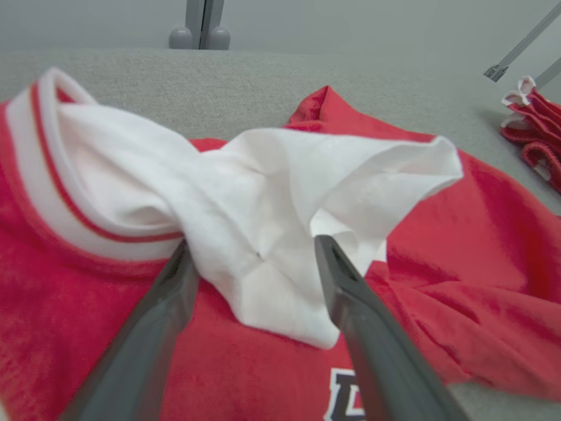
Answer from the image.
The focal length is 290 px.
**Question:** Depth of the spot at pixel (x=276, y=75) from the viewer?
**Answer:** around 24.5 centimetres

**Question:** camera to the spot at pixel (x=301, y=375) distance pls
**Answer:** around 10.7 centimetres

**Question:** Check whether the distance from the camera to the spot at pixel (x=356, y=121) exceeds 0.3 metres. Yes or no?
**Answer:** no

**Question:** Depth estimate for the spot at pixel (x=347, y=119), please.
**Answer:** around 18.6 centimetres

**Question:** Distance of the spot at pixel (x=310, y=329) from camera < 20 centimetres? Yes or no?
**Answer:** yes

